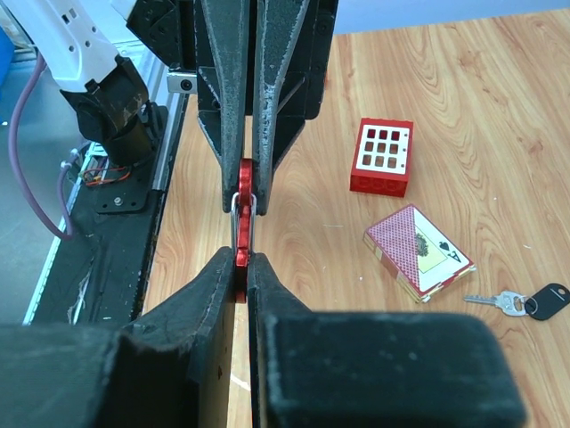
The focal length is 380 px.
Question: I want to know how far point 524,69 is from the camera. Round it.
Answer: Roughly 0.57 m.

Question: What depth would a depth sensor at the camera report for point 73,152? Round it.
Answer: Roughly 0.55 m.

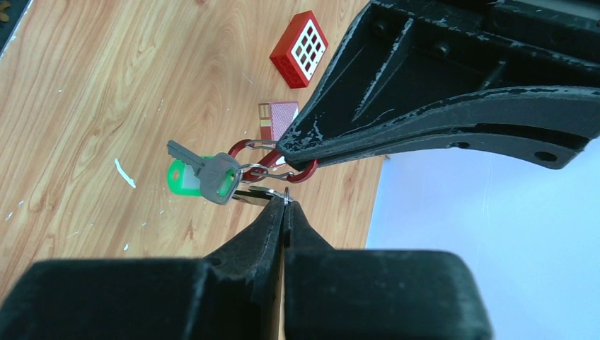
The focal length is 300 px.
Question: I want to know how far point 136,134 is from the camera. Round it.
Answer: Roughly 0.29 m.

Question: What depth would a depth sensor at the camera report for point 545,148? Round it.
Answer: Roughly 0.12 m.

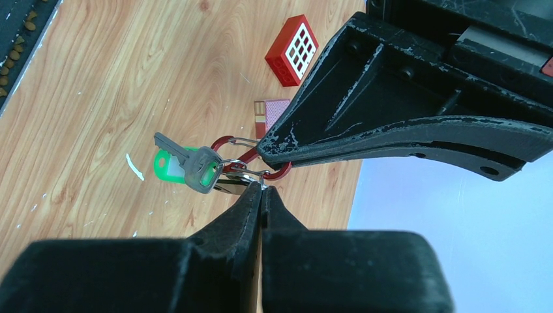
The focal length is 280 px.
Question: I want to know how far point 498,158 is from the camera. Round it.
Answer: Roughly 0.12 m.

Question: What depth would a depth sensor at the camera report for point 415,19? Round it.
Answer: Roughly 0.12 m.

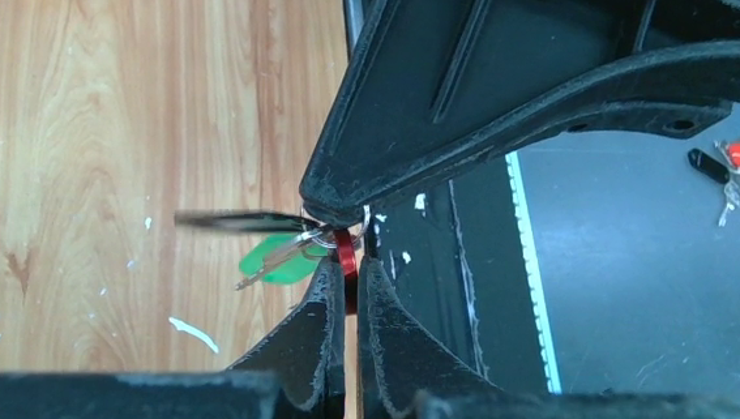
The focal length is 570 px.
Question: I want to know how far point 71,201 is from the camera. Round it.
Answer: Roughly 0.32 m.

Question: What depth would a depth sensor at the camera report for point 60,340? Round it.
Answer: Roughly 0.30 m.

